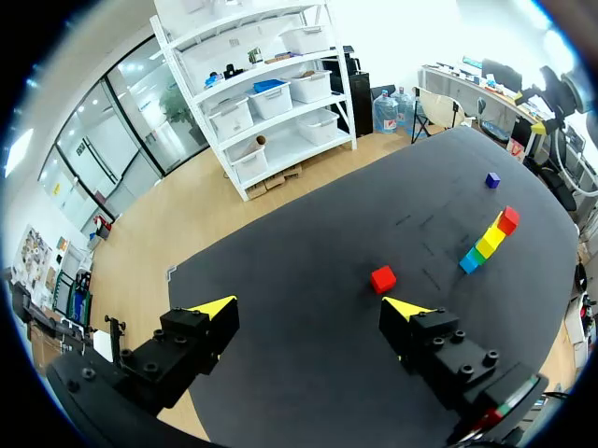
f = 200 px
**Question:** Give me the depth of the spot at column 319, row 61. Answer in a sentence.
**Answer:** Along the camera's viewing axis, the spot at column 319, row 61 is 1.32 meters out.

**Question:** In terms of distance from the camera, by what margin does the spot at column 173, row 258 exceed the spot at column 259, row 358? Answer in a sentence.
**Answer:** Relative to the spot at column 259, row 358, the spot at column 173, row 258 is further back by 1.12 meters.

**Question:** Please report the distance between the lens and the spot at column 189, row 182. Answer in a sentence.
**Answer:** The estimated depth of the spot at column 189, row 182 from the camera is 2.03 meters.

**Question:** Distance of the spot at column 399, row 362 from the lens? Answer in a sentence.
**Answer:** The camera is separated from the spot at column 399, row 362 by 0.22 meters.

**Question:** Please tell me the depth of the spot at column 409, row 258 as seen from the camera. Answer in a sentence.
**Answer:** From where the picture was taken, the spot at column 409, row 258 is about 0.31 meters away.

